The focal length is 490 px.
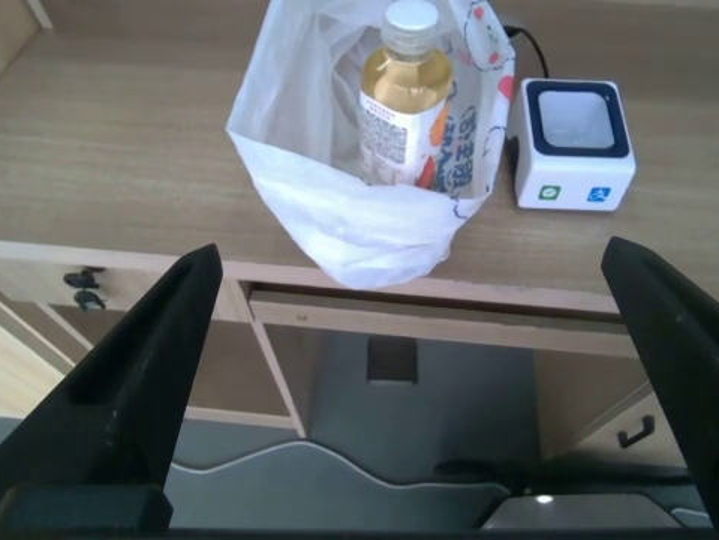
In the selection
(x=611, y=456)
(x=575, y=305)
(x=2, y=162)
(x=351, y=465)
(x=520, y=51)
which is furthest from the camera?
(x=351, y=465)

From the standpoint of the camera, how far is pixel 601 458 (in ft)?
2.894

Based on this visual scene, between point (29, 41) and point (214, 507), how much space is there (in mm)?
827

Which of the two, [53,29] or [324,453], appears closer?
[53,29]

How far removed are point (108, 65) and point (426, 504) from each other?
898mm

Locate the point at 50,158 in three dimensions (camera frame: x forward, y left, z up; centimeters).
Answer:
(48.6, 30.5, 11.0)

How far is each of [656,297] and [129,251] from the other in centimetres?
41.4

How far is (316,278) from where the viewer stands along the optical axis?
0.426 meters

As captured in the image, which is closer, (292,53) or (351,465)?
(292,53)

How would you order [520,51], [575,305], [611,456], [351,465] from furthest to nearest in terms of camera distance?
[351,465]
[611,456]
[520,51]
[575,305]

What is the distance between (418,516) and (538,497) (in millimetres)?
237

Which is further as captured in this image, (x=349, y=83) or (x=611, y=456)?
(x=611, y=456)

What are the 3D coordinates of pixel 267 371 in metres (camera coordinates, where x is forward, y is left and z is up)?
(0.979, 0.184, -0.203)

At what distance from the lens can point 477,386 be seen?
1.077m

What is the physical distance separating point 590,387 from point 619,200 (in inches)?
17.89

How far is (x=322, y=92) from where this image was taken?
48.9 centimetres

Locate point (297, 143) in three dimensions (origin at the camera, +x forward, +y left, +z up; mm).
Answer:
(431, 54, 110)

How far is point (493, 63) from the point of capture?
1.424 ft

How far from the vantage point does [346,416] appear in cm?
104.1

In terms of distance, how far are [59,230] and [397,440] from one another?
2.550 feet

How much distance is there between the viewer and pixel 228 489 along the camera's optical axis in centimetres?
96.6

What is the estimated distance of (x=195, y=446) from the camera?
1.011 m

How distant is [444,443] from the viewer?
3.314 ft
